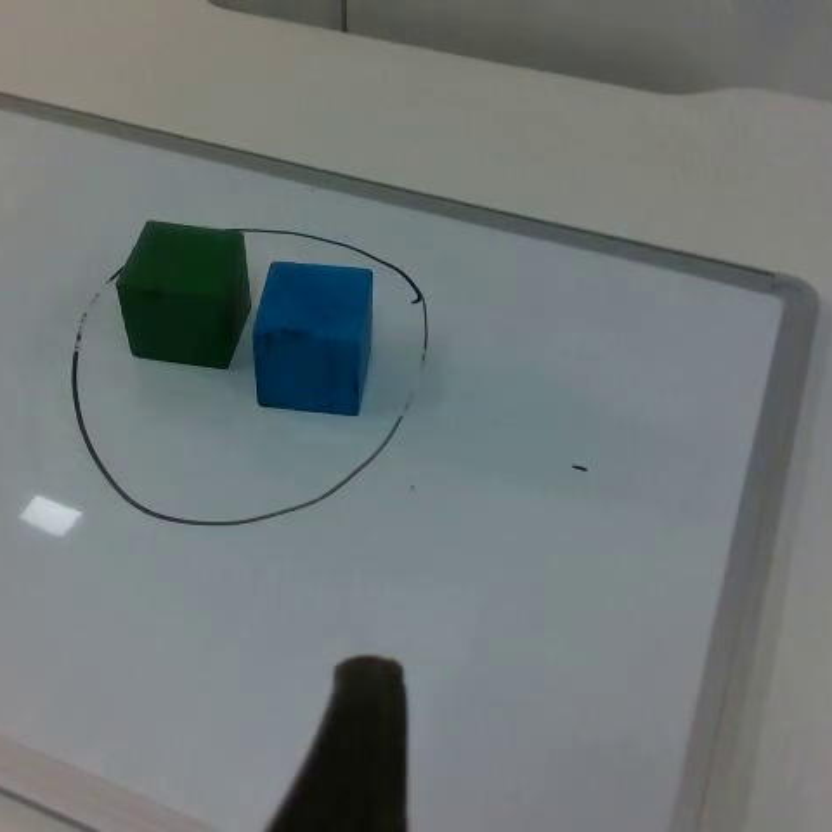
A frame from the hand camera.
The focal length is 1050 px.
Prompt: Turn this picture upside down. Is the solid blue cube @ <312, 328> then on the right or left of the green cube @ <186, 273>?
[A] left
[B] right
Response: [A] left

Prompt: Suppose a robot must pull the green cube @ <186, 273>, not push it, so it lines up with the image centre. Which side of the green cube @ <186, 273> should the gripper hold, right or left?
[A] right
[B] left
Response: [A] right

